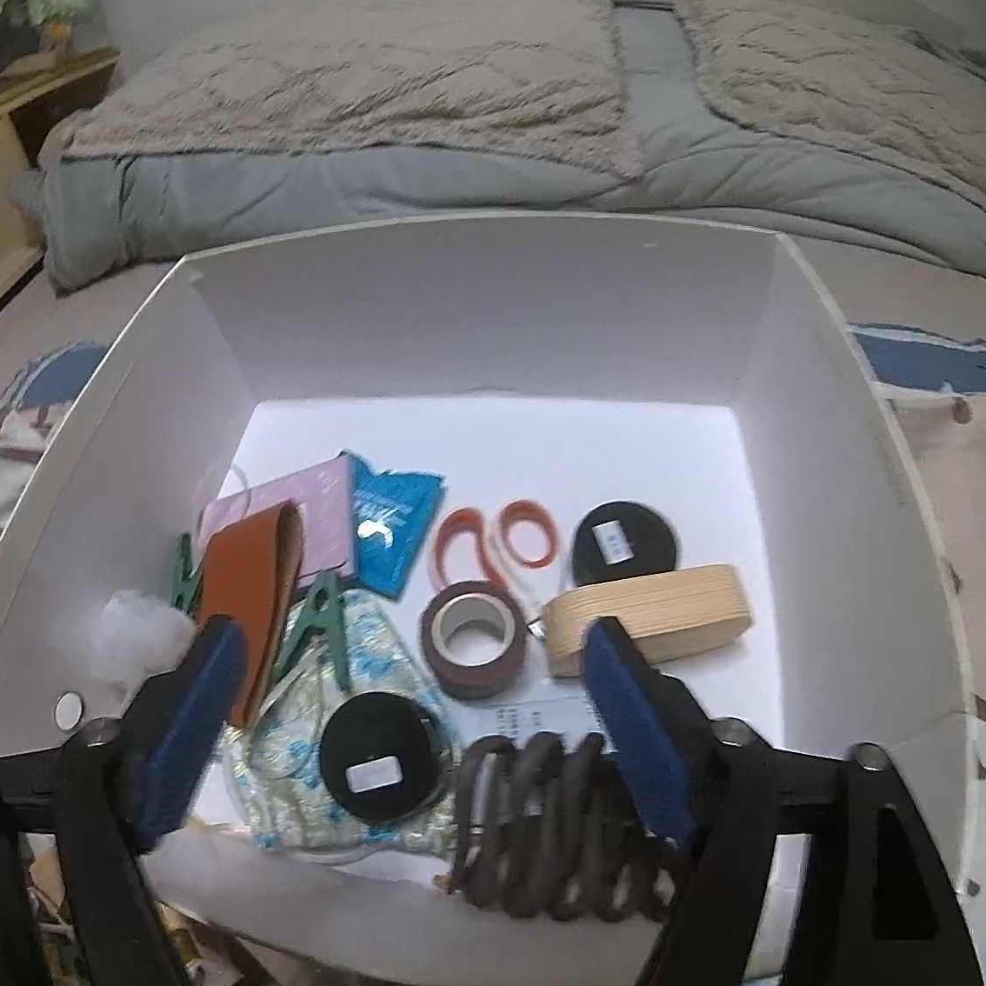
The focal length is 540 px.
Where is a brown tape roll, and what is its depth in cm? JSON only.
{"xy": [487, 608], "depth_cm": 20.1}
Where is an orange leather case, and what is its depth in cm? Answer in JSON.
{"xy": [255, 557], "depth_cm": 22.8}
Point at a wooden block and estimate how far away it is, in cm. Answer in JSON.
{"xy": [684, 612], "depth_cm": 17.4}
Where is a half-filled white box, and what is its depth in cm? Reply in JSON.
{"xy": [559, 361], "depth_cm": 27.6}
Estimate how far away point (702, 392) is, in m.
0.27
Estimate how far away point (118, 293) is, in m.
0.54
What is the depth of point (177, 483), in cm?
26.6
